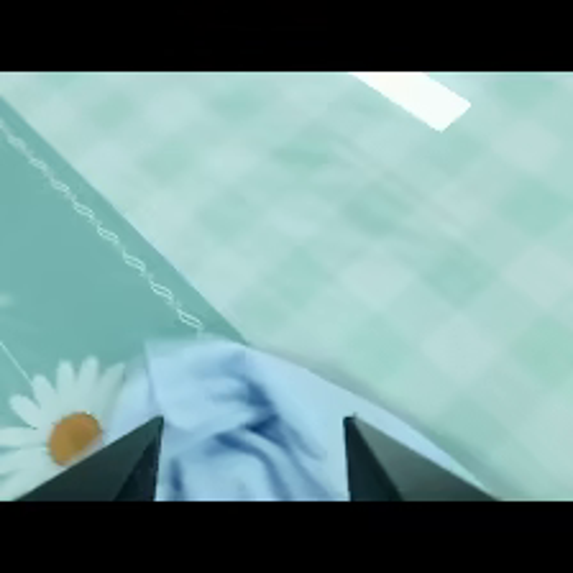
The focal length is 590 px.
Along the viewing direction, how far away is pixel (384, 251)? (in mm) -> 398 mm
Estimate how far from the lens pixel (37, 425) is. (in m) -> 0.383 m
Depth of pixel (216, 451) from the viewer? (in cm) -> 35.5 cm
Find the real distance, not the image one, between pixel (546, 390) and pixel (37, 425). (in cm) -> 31.9 cm
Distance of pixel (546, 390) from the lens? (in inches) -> 13.9 in
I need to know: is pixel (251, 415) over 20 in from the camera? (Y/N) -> N
